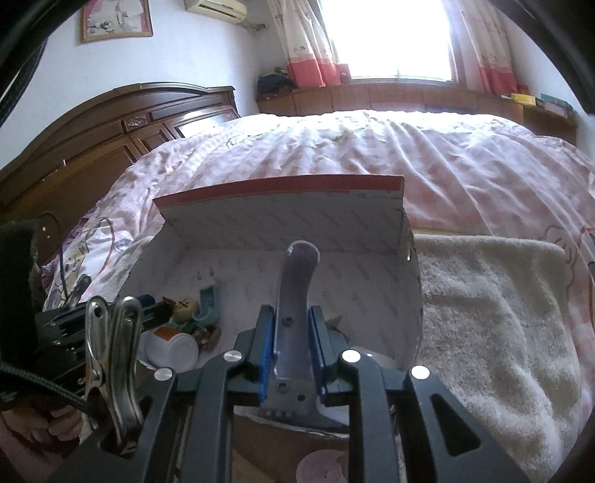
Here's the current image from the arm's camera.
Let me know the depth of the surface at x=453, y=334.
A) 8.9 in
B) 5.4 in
B)
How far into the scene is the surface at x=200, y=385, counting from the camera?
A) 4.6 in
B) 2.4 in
B)
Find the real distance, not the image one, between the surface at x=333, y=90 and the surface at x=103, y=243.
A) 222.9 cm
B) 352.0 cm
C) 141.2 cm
A)
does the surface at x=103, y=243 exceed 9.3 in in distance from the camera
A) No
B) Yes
B)
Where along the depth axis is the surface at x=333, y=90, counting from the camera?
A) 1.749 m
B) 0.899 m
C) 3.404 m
A)
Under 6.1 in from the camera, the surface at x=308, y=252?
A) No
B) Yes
B)
